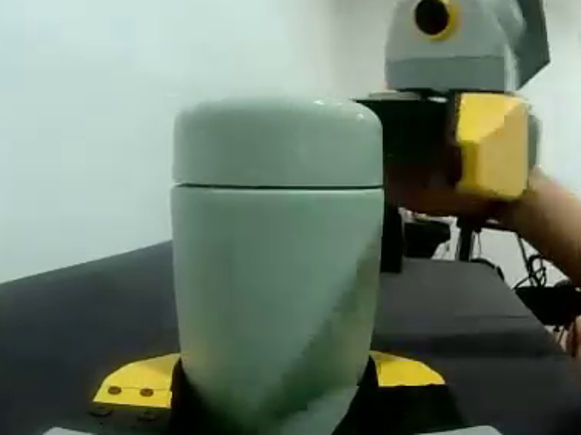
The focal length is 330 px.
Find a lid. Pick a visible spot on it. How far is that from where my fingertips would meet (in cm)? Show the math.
Where the fingertips would meet: pixel (258, 340), depth ≈ 12.4 cm
Lid: pixel (243, 143), depth ≈ 6.6 cm
Ahead = object depth - fingertip depth = 6.6 - 12.4 = -5.8 cm
Right of the fingertips ≈ -0.2 cm
Down from the fingertips ≈ -6.5 cm
Distance = √(ahead² + right² + down²) = √((-5.8)² + (-0.2)² + (-6.5)²) = 8.7 cm
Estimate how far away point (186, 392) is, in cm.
8.9
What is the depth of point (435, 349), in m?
0.24
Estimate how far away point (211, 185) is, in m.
0.07
